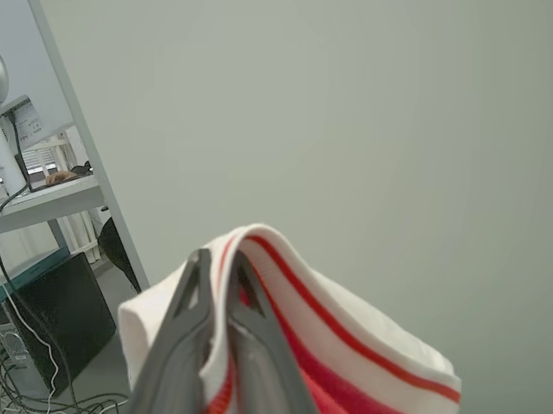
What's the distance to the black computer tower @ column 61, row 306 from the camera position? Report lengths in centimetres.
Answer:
That's 126.3 centimetres.
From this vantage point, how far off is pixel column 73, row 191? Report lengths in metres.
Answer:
Somewhere near 0.682 metres.
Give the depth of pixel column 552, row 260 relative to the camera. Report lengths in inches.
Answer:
20.9 inches.
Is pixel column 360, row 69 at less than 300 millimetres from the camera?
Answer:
nope
